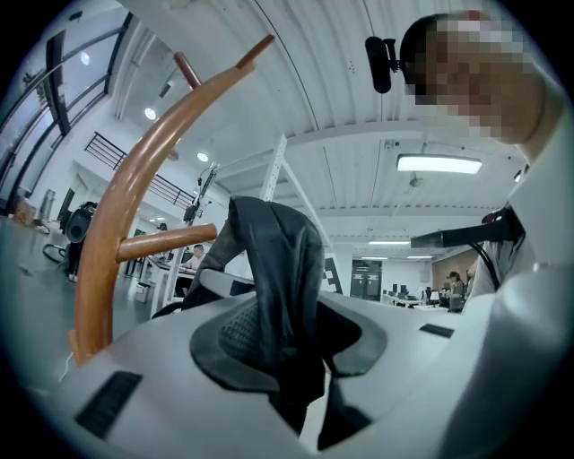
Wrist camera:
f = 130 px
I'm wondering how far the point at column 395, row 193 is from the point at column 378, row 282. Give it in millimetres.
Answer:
approx. 3946 millimetres
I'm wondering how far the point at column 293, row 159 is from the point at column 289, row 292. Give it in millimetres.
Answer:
approx. 1988 millimetres
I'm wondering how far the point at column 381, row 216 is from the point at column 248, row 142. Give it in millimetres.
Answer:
approx. 2741 millimetres
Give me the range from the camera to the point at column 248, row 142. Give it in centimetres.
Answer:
approx. 162 centimetres
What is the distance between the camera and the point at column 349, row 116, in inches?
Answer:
approx. 43 inches
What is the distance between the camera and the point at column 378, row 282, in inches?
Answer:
approx. 172 inches
